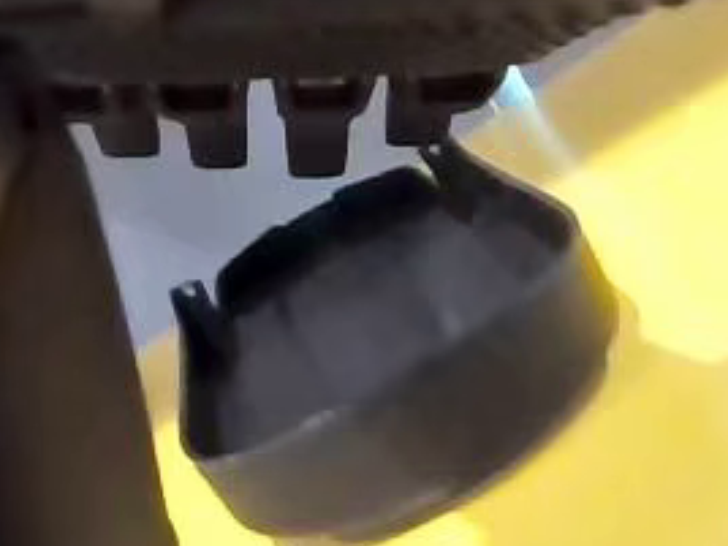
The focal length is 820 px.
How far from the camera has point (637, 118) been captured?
37.2 centimetres

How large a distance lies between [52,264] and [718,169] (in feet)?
0.909

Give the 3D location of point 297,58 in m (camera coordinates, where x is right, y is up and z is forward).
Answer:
(-0.006, 0.018, 0.070)

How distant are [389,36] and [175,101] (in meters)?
0.061

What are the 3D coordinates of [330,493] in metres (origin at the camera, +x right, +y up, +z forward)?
(-0.010, -0.058, 0.221)

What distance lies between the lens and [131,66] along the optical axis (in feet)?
0.210

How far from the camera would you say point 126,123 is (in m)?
0.113

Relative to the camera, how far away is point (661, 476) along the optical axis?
198 millimetres

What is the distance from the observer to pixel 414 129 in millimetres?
147

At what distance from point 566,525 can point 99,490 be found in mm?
150

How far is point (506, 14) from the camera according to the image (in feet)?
0.224

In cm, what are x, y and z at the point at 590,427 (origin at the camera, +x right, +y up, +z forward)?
(5.4, -3.8, 22.2)

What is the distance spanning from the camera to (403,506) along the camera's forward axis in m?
0.220

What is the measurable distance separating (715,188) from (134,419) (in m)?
0.254

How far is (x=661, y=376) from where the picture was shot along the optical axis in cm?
22.7

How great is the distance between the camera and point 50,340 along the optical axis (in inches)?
2.48

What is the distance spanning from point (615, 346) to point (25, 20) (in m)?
0.214
